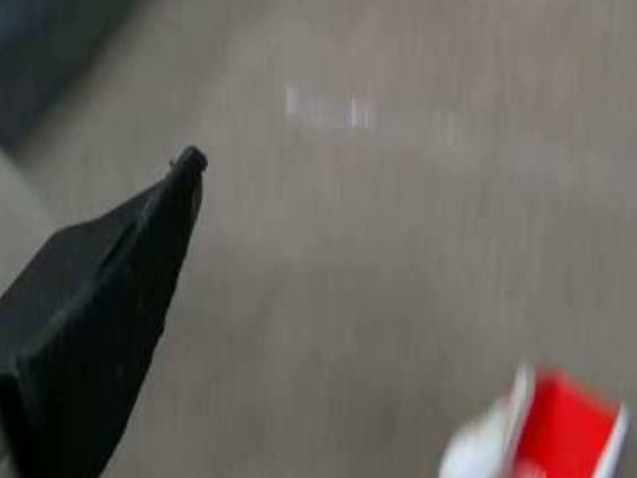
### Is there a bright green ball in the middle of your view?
No, there isn't.

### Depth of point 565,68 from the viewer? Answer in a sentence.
The distance from the camera to point 565,68 is 57.4 cm.

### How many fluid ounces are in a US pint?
16 US fluid ounces

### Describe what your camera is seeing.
A blurry view of a plain greyish-brown surface, with a black gripper finger on the left, a red and white object partly in frame at the lower right, and something dark in the upper left corner.

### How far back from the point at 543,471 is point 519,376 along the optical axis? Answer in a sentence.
Subtracting the depth of the point at 543,471 from that of point 519,376 gives 6.6 cm.

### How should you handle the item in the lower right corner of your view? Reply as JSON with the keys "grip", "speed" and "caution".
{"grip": "light, closing gradually", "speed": "slow", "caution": "It is blurred and partly out of frame, so get a clearer view first and avoid crushing it"}

